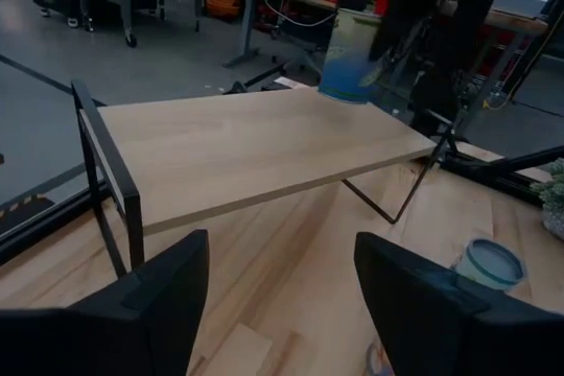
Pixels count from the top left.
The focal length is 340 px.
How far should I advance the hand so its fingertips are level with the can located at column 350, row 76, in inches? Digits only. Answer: 12.8
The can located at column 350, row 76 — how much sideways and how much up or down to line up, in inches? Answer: right: 3.9, then up: 1.8
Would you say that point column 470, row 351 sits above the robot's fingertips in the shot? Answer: no
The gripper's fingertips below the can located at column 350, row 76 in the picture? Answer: yes
